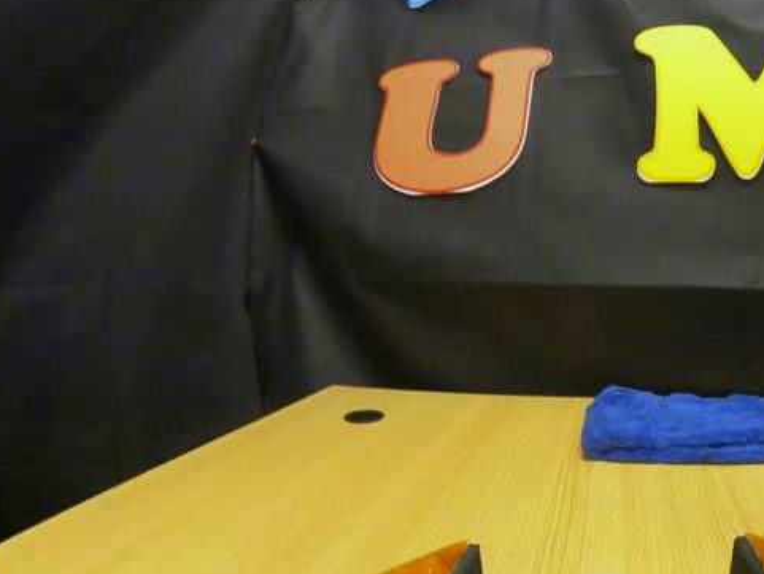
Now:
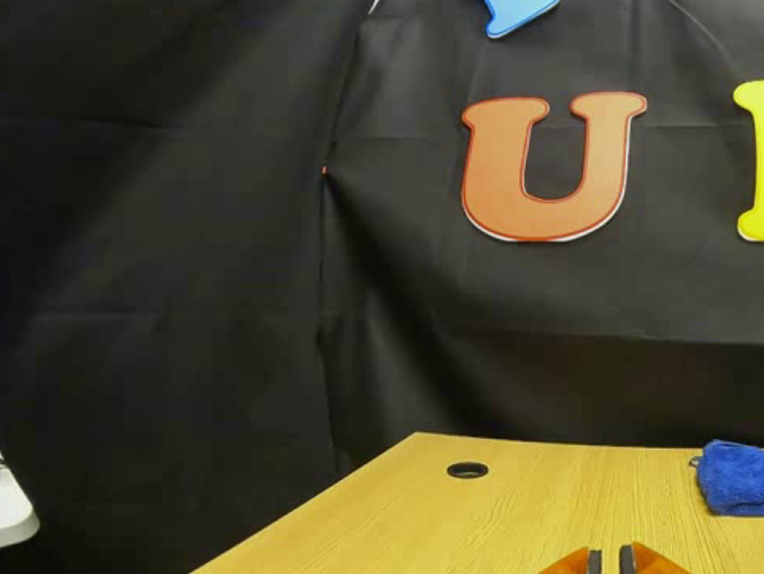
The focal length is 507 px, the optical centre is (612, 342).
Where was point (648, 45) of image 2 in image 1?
[557, 3]
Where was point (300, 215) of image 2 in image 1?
[231, 186]
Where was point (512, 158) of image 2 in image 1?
[421, 117]
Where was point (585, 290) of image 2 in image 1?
[485, 240]
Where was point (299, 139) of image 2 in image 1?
[230, 115]
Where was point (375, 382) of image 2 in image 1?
[300, 339]
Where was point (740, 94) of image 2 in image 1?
[642, 41]
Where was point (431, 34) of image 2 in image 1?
[357, 8]
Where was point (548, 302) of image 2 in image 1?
[451, 254]
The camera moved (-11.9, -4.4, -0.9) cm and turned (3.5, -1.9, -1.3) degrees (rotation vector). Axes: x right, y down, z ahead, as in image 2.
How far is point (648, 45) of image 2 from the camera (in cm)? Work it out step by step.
Match in image 1: (557, 3)
Lens distortion: too large to triangulate
Depth ≈ 75.1 cm
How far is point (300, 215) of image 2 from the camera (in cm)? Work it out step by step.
Match in image 1: (231, 186)
Lens distortion: too large to triangulate
Depth ≈ 73.1 cm
